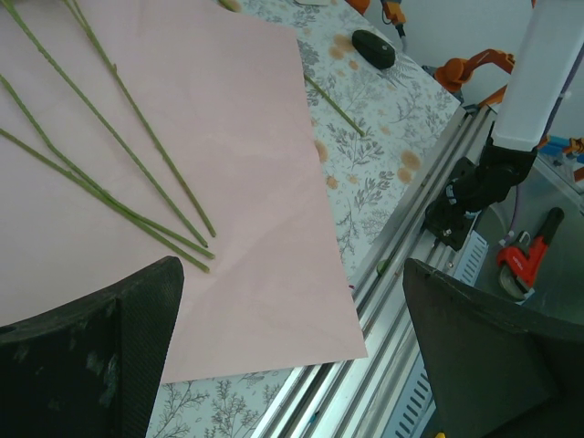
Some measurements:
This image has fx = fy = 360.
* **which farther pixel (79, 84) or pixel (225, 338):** Pixel (79, 84).
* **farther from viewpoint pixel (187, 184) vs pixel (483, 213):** Pixel (483, 213).
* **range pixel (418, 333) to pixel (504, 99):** 43 centimetres.
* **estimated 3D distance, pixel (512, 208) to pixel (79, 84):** 72 centimetres.
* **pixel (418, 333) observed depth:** 13 centimetres.
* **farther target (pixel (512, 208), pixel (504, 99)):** Pixel (512, 208).
